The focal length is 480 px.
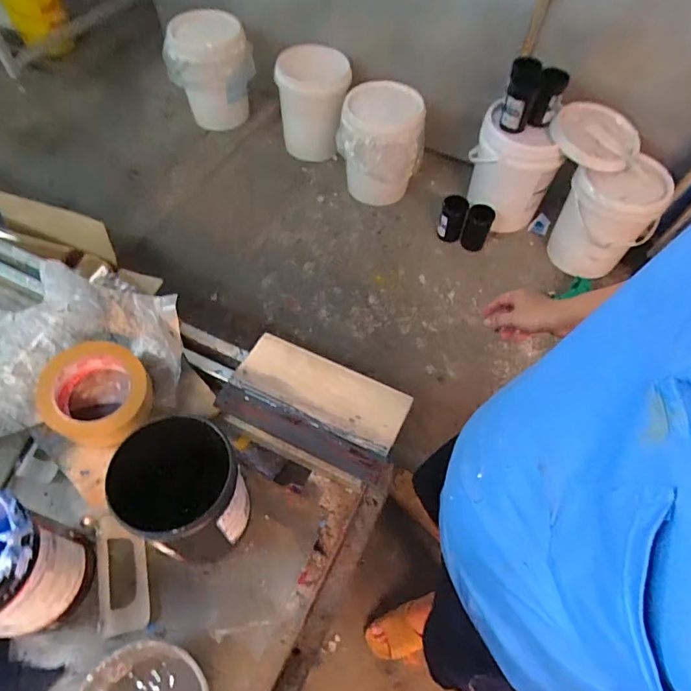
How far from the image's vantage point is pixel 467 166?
2.074m

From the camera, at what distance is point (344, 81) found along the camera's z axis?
1.804 m

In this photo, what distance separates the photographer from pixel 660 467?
23.8 cm

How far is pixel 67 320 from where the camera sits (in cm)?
55.7

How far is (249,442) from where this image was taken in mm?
575

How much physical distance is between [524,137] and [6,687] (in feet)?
5.640

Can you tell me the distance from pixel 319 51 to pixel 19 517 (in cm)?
179.1

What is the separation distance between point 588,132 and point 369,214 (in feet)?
2.544

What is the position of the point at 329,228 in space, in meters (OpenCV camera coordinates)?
(-0.059, -0.435, 1.765)

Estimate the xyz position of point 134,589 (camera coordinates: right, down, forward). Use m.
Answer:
(-0.222, 0.257, 0.500)

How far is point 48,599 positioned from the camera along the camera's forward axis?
0.430m

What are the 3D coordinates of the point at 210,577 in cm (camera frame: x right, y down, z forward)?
(-14.5, 24.9, 51.0)

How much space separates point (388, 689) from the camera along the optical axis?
1.139m

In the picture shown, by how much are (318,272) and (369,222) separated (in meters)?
0.302

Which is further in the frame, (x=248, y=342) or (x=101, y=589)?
(x=248, y=342)

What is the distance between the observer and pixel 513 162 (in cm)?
158.4

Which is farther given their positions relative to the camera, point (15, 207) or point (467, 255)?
point (467, 255)

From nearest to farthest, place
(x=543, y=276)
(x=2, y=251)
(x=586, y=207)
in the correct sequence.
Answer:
1. (x=2, y=251)
2. (x=586, y=207)
3. (x=543, y=276)

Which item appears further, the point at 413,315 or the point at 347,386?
the point at 413,315

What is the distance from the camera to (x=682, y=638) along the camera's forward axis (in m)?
0.199

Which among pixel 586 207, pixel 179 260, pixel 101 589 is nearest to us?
pixel 101 589

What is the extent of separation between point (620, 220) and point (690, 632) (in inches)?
63.96

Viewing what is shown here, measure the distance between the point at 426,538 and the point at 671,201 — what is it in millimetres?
1309
